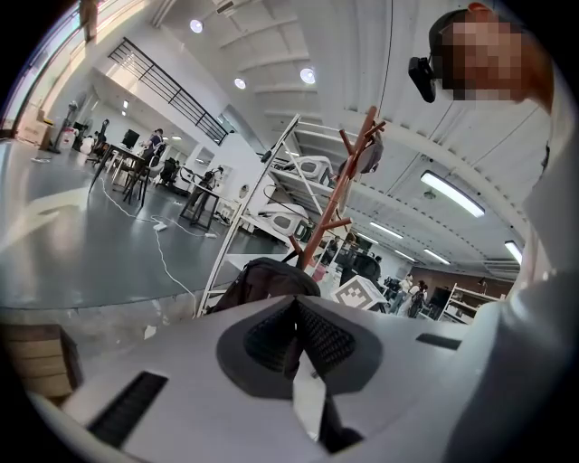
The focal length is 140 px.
Query: Work out how far the surface at (404,264) is from the camera's viewpoint.
Result: 15.4 feet.
Query: between the surface at (371,295) and the surface at (168,177) which is further from camera
Result: The surface at (168,177).
Query: Which is closer to the camera if you compare the surface at (279,109) and the surface at (186,120)?
Result: The surface at (186,120).
Query: How far away from the viewer does the surface at (389,205) sit?
Result: 9.9 feet.
